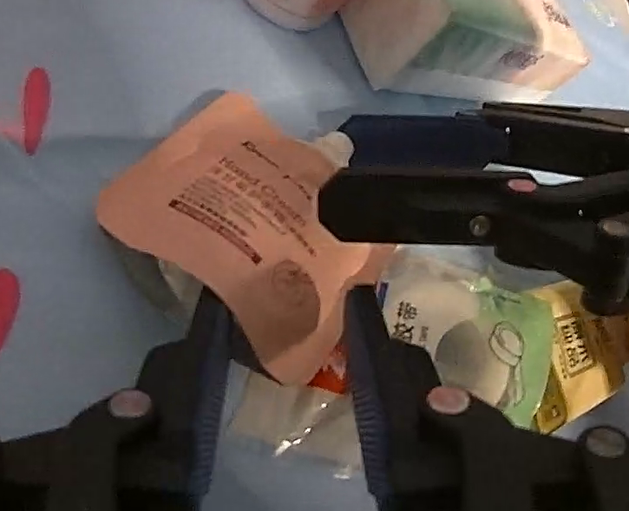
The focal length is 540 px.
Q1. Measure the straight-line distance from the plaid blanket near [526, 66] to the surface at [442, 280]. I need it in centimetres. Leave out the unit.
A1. can't see any plaid blanket

Q2. Find the pink hand cream pouch and give the pixel.
A2. [221, 223]

